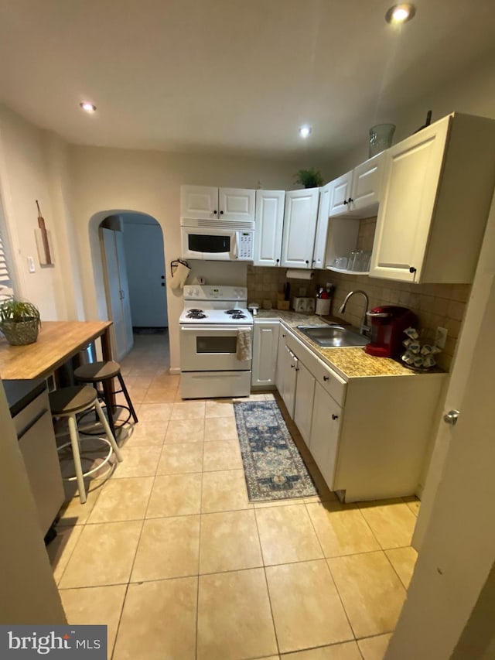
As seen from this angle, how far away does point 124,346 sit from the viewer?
4137mm

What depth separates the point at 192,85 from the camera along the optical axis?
1742mm

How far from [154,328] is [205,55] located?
4.72m

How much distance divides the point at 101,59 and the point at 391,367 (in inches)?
97.8

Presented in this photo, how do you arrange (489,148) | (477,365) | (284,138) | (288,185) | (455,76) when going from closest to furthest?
(477,365) → (489,148) → (455,76) → (284,138) → (288,185)

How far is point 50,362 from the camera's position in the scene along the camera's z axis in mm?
1448

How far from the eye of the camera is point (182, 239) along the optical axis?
2.80 metres

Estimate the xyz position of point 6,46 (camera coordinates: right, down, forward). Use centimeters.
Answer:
(-131, -154, 145)

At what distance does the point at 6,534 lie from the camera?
0.64 m

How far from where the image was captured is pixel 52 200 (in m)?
2.69

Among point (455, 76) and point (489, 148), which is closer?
point (489, 148)

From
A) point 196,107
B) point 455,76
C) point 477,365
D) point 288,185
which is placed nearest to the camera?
point 477,365

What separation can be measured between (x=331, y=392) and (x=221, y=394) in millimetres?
1533

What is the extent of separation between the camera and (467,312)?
1322 millimetres

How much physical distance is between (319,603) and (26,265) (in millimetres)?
3132

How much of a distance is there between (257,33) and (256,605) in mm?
2727

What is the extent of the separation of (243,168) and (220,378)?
7.78 ft

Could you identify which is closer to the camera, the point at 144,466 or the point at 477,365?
the point at 477,365

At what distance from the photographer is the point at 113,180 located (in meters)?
2.91

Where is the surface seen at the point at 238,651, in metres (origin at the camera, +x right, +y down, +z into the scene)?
(-0.04, 1.30, 1.08)

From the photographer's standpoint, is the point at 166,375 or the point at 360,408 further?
the point at 166,375

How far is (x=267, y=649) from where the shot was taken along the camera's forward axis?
1091 millimetres

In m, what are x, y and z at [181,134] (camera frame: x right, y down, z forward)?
(-0.61, -1.81, 2.47)
